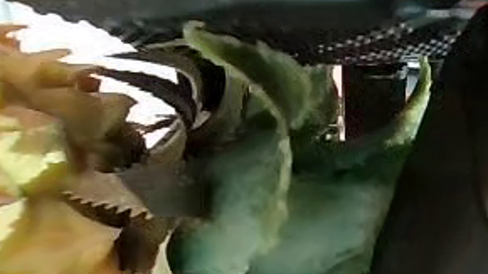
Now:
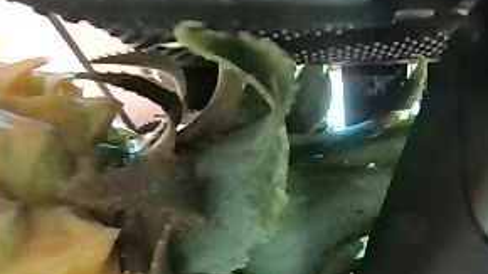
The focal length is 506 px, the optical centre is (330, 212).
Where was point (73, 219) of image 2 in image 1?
moved
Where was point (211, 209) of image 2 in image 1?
moved
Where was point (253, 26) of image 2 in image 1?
on the gripper
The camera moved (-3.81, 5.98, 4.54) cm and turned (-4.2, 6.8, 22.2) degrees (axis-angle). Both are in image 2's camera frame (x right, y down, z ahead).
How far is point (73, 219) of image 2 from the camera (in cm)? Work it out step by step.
In image 1: it moved, so can't triangulate
Depth ≈ 8.0 cm
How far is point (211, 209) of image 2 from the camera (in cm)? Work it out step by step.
In image 1: it moved, so can't triangulate
Depth ≈ 8.0 cm
